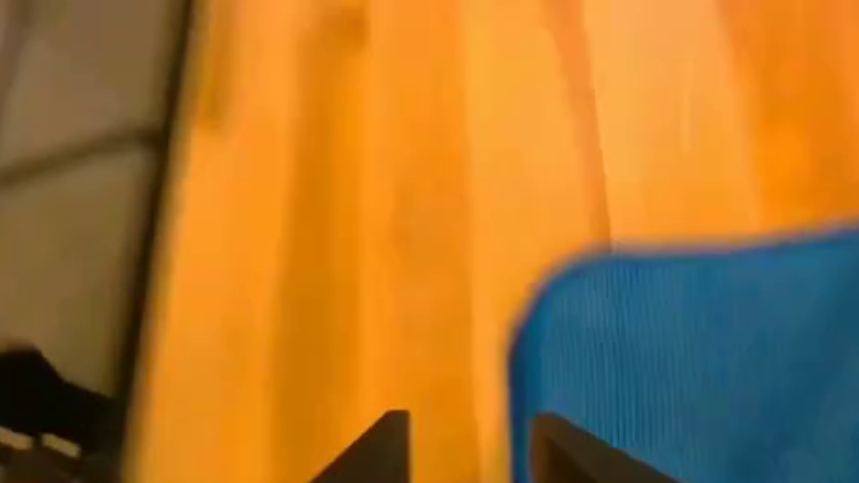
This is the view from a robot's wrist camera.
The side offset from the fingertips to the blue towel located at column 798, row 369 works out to 8.9 cm to the right.
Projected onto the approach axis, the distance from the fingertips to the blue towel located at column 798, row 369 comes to 5.4 cm.
